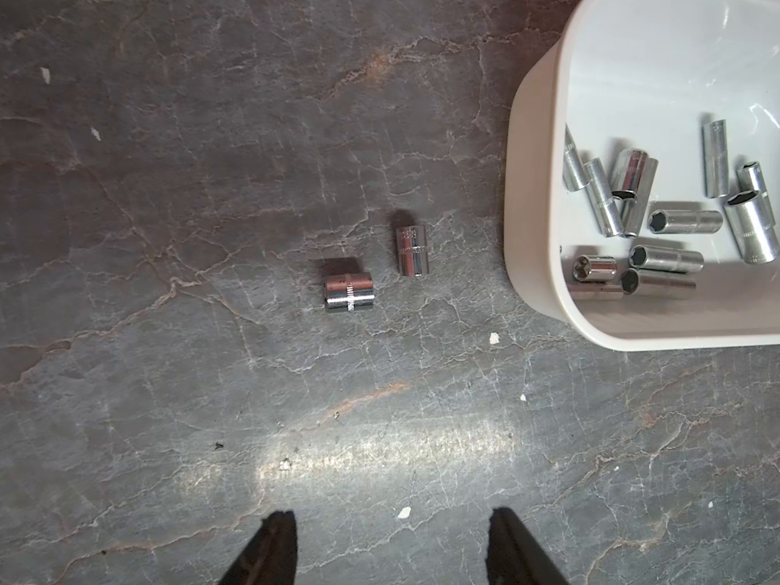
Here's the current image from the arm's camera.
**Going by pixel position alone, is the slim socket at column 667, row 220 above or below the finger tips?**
above

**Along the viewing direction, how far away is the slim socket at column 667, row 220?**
10.0 inches

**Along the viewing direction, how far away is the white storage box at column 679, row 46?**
8.8 inches

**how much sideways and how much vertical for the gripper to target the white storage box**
6.6 inches to the right, 4.5 inches up

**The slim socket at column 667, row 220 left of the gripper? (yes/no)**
no

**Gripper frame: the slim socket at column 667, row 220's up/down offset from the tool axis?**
0.9 inches up

